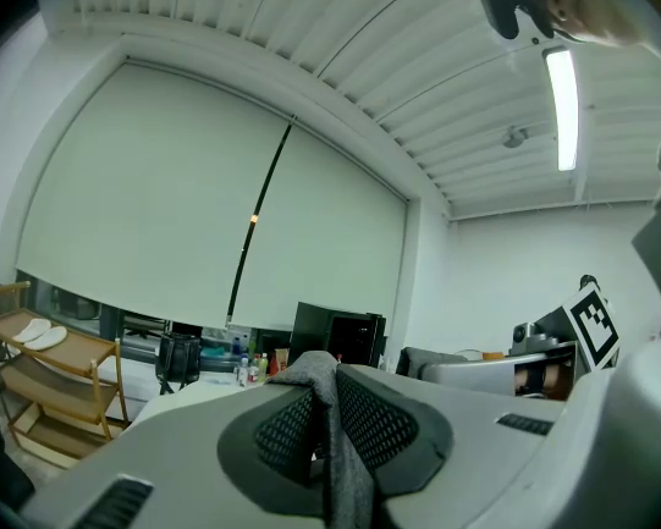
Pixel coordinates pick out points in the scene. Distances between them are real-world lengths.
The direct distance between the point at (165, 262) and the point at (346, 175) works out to 167.7 cm.
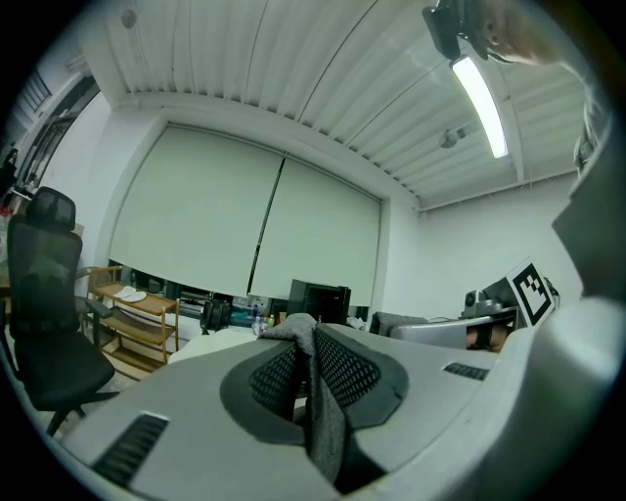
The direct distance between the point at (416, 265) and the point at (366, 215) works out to 137.8 cm.
